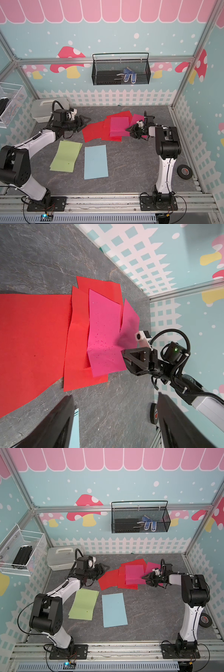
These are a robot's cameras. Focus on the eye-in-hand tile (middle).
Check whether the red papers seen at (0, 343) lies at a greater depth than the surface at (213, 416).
No.
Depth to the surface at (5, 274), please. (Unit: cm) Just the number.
18.2
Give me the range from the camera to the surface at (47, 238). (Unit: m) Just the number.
0.237
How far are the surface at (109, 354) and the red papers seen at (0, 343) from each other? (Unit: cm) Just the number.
24.8
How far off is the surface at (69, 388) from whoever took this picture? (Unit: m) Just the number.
0.257
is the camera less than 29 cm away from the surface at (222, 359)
No.
